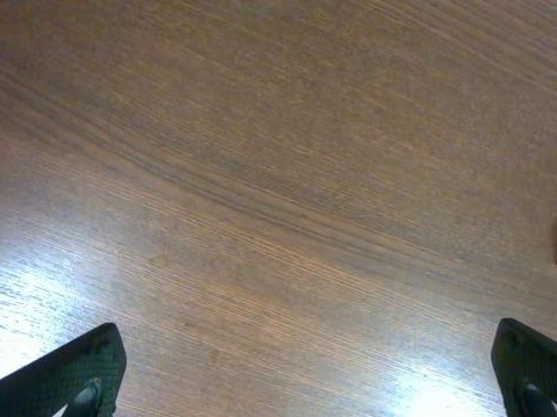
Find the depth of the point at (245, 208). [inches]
10.9 in
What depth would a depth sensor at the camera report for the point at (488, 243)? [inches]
10.5 in
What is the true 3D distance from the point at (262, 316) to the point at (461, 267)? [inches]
6.1 in
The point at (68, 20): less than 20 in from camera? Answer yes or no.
yes
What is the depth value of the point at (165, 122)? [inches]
10.7 in
